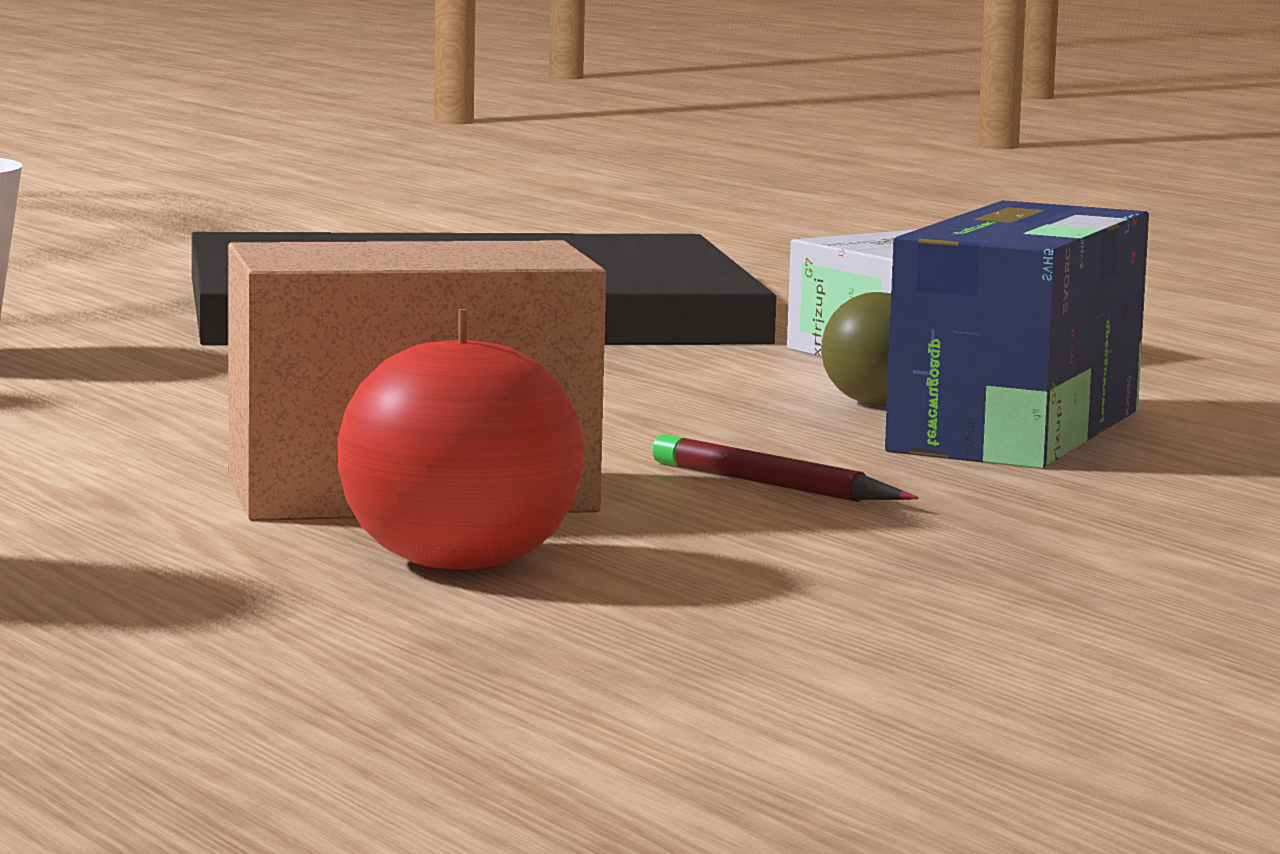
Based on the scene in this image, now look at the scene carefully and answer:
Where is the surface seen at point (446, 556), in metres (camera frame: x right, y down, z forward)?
(-0.057, 0.038, 0.959)

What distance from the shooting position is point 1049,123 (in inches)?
93.10

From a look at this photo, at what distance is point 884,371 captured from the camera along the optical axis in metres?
1.237

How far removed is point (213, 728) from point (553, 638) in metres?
0.126

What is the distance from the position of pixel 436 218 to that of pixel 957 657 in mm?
911

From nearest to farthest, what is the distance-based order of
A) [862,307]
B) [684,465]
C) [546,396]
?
[546,396] < [684,465] < [862,307]

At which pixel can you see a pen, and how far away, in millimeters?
[773, 470], 1102 millimeters

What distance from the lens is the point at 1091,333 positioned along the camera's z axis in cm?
118.6

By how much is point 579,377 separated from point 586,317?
0.78 inches

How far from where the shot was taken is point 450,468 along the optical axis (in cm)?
94.2

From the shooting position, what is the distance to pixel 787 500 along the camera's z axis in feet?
3.562

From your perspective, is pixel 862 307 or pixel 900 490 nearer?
pixel 900 490

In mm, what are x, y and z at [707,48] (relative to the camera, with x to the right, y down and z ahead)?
(62, -347, 2968)

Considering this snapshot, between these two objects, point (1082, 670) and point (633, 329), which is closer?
point (1082, 670)

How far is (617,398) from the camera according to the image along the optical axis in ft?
4.131

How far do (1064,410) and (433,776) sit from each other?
1.467 ft

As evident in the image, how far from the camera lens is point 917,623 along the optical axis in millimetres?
929

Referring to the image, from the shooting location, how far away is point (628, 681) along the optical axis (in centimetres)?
86.1
